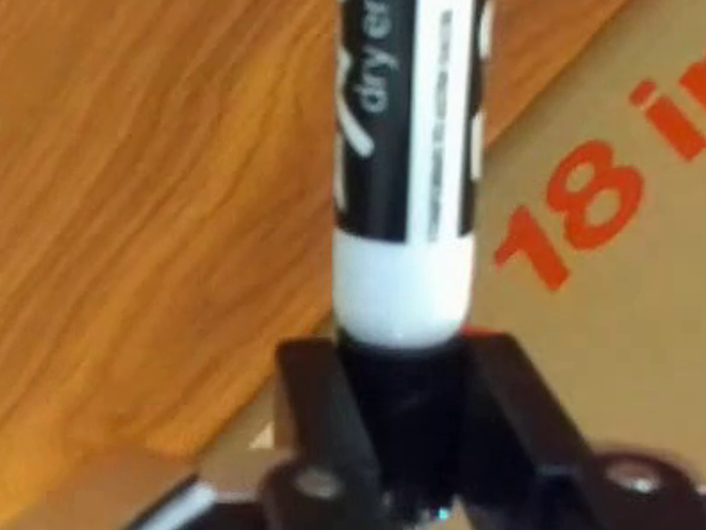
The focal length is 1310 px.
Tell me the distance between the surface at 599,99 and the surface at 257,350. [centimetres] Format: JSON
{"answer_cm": 11.3}
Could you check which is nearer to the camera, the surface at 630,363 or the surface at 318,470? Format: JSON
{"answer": "surface at 318,470"}
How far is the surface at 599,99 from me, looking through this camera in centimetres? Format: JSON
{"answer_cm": 33.0}
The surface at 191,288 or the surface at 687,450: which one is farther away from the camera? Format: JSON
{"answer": "surface at 191,288"}
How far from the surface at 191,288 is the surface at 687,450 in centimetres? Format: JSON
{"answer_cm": 13.6}
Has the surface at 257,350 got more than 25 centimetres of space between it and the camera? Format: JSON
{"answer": true}
